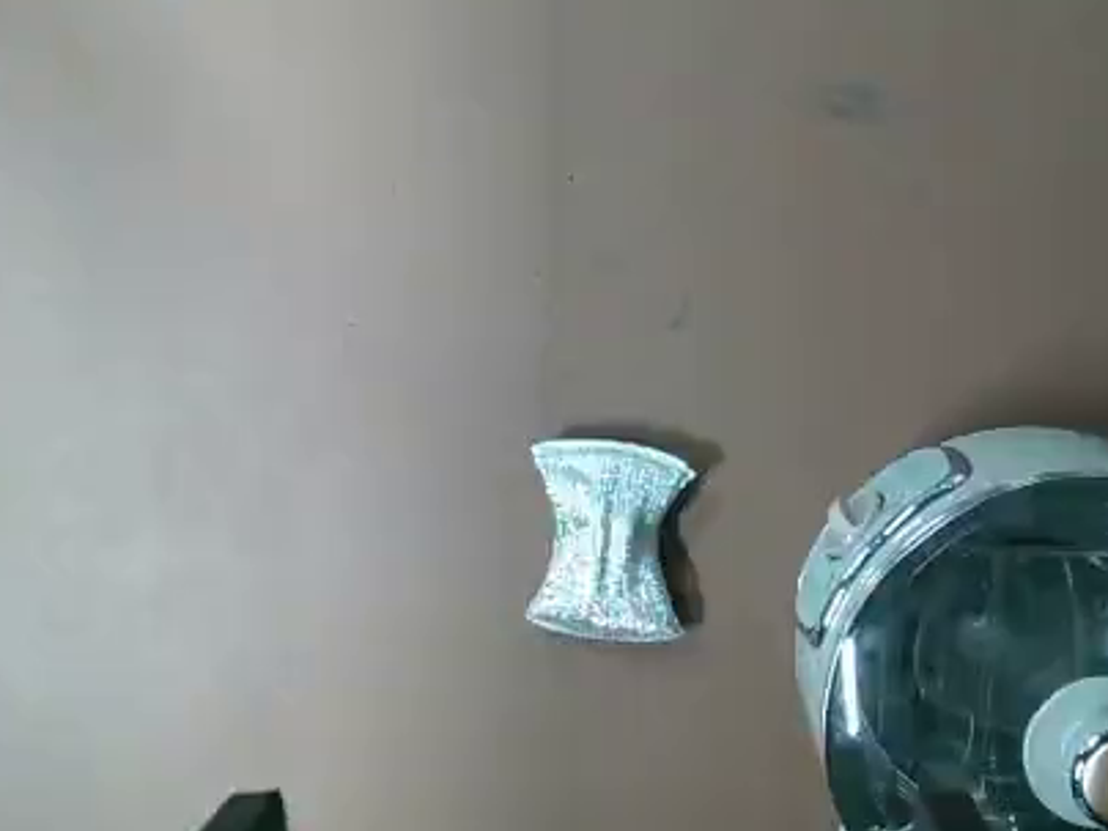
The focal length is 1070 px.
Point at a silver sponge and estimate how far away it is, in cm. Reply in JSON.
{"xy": [612, 541], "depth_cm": 61.0}
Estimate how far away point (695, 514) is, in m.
0.620
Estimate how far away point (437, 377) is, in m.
0.619
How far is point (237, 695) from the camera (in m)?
0.654
